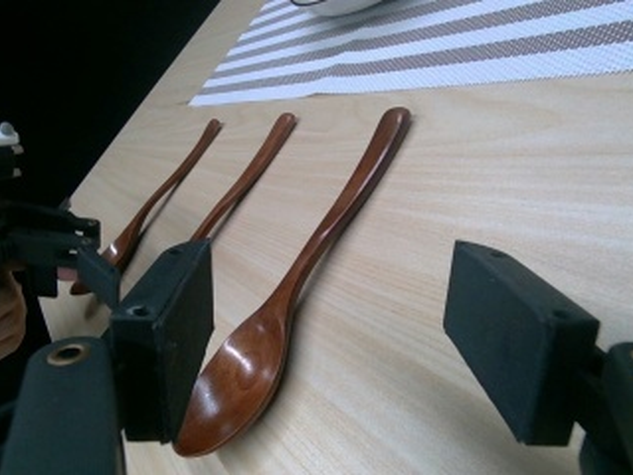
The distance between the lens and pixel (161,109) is 525 millimetres.
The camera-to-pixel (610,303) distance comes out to 121 millimetres.
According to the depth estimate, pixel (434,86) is 218 millimetres from the camera.
